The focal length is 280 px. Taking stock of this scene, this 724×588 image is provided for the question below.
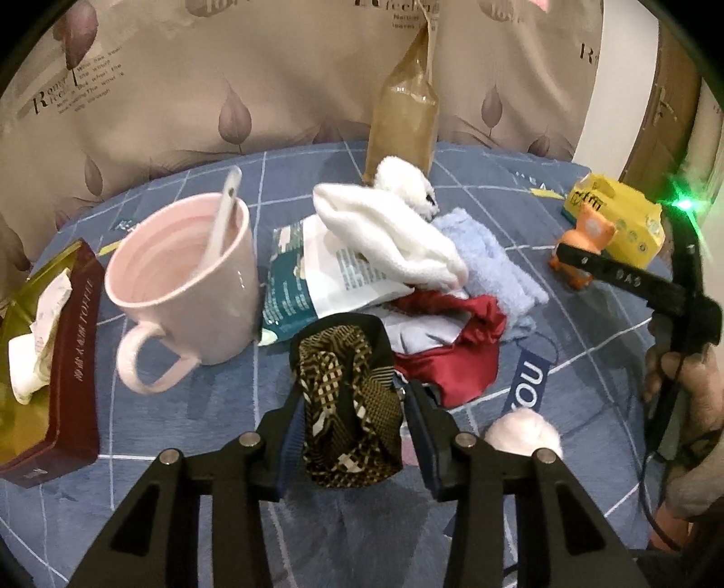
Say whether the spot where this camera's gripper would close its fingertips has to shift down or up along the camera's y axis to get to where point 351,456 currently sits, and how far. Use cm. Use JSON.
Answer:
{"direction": "down", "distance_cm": 2.3}

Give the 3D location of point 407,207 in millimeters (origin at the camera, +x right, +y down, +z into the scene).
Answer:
(26, -54, 136)

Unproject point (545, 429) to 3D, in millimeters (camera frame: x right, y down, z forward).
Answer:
(99, 62, 112)

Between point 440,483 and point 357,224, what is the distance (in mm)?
113

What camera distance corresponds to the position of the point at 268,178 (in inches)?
12.30

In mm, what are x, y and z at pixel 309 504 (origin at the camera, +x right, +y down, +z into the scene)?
(-24, 98, 115)

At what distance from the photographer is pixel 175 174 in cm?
33.3

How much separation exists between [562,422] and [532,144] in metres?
0.576

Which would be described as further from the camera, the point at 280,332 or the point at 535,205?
the point at 535,205

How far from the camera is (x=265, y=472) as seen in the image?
66 mm

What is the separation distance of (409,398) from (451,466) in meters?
0.037

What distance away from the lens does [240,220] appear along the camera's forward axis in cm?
14.7

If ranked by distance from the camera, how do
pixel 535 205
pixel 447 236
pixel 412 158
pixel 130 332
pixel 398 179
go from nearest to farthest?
pixel 130 332, pixel 447 236, pixel 398 179, pixel 412 158, pixel 535 205

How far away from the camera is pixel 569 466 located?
123mm

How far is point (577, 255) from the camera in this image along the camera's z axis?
184 millimetres

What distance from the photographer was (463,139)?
426 mm

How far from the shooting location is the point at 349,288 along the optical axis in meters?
0.153

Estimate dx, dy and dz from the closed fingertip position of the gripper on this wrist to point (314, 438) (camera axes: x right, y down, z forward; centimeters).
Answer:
(-1.7, 1.5, -3.0)

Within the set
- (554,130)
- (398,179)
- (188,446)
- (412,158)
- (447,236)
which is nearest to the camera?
(188,446)

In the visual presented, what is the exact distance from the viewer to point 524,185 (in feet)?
1.141

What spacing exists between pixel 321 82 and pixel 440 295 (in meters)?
0.368

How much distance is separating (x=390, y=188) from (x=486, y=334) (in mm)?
163

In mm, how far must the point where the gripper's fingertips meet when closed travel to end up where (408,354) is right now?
39

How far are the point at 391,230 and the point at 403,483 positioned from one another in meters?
0.131

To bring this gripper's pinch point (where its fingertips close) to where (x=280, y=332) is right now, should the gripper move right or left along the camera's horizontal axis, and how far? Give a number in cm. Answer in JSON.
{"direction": "left", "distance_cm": 4.5}

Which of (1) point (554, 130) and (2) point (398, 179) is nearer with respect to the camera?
(2) point (398, 179)
